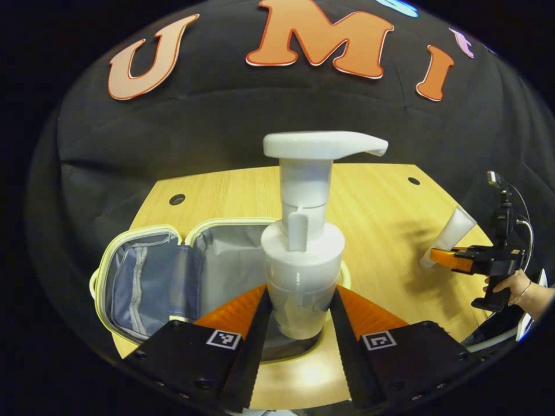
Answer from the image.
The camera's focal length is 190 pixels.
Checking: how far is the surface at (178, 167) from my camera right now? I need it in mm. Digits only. 562
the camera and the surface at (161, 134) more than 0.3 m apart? yes
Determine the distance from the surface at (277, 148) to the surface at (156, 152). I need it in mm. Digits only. 605
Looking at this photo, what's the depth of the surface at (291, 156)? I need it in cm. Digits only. 6.7
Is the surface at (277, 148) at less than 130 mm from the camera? yes
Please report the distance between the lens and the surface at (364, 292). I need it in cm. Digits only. 27.3
